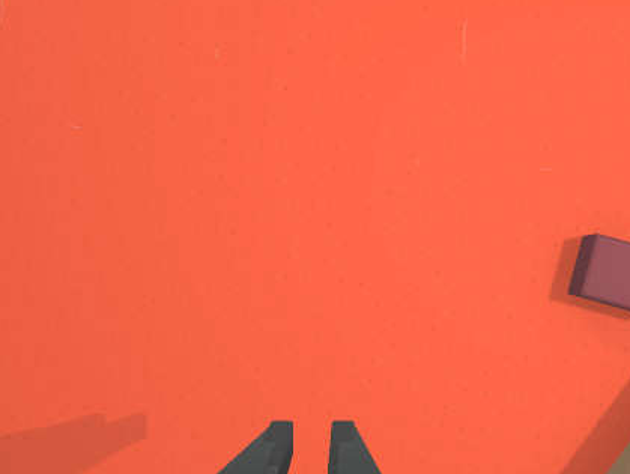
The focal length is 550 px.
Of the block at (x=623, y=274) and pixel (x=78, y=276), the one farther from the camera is pixel (x=78, y=276).
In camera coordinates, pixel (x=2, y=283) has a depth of thirty-two centimetres.
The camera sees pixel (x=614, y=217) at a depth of twenty-nine centimetres.
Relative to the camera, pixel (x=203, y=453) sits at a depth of thirty centimetres.
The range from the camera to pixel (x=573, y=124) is twenty-nine centimetres.
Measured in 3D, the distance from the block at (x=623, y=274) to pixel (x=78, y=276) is twenty-nine centimetres.
